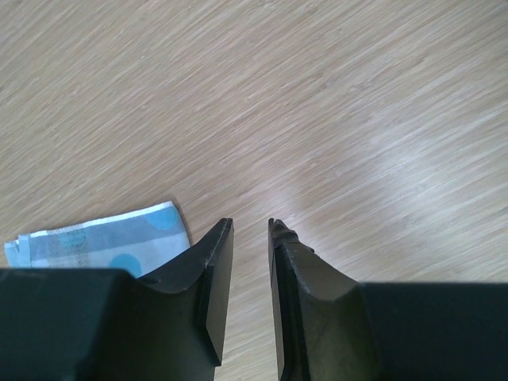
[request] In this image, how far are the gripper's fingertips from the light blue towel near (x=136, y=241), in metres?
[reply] 0.258 metres.
